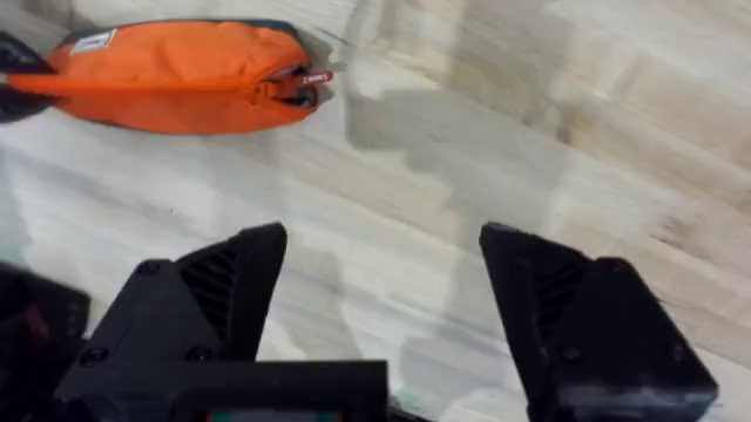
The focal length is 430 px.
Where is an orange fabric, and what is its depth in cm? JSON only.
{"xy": [170, 81], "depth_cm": 29.2}
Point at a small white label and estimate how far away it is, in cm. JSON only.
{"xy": [97, 41], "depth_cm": 33.2}
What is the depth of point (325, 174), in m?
0.413
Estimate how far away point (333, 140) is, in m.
0.398
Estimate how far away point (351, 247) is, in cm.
44.7
